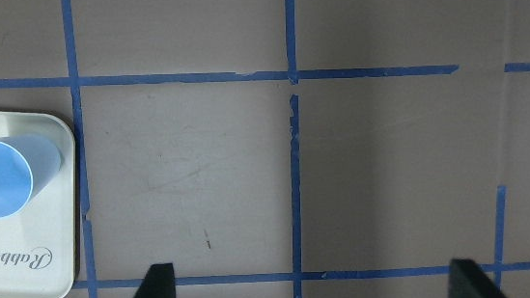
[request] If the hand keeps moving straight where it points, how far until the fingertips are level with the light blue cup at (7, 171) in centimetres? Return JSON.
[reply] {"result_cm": 32.3}
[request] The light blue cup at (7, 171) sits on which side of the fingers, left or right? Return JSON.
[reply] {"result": "left"}
